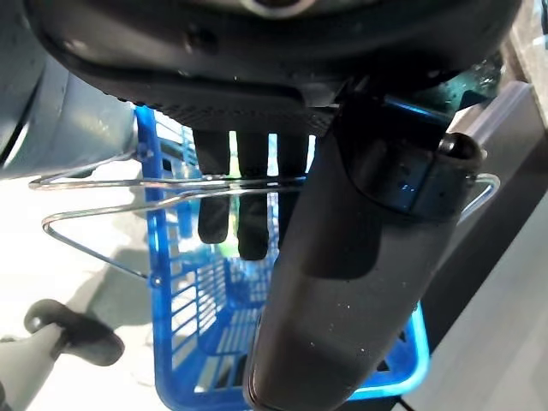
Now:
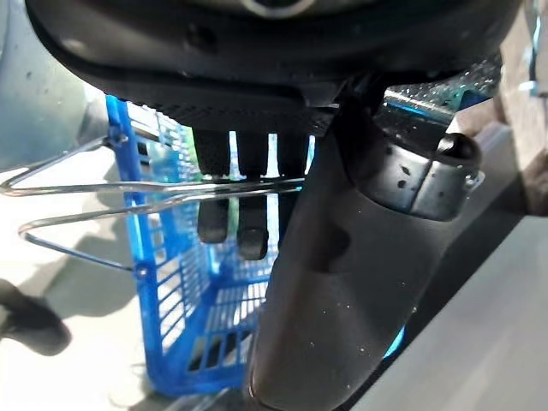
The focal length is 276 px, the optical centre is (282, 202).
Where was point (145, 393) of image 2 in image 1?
hidden
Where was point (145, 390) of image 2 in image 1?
hidden
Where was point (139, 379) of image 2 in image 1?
hidden
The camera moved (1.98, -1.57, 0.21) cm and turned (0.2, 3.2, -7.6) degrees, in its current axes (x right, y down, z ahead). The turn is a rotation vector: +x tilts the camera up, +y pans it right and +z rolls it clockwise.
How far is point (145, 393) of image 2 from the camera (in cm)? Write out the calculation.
In image 1: hidden, so can't triangulate
Depth: about 56.3 cm
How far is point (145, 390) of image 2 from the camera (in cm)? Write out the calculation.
In image 1: hidden, so can't triangulate
Depth: about 56.2 cm
